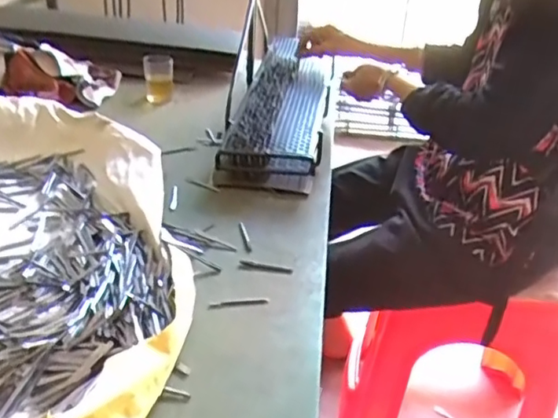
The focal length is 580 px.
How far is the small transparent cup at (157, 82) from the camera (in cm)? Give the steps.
Edges: (158, 54), (157, 104)
Actual span ≈ 10.5 cm
Span in pixels = √((158 - 157)² + (104 - 54)²) = 50 px
Distance = focal length × actual span / span in pixels = 580 × 10.5 / 50 = 121.8 cm
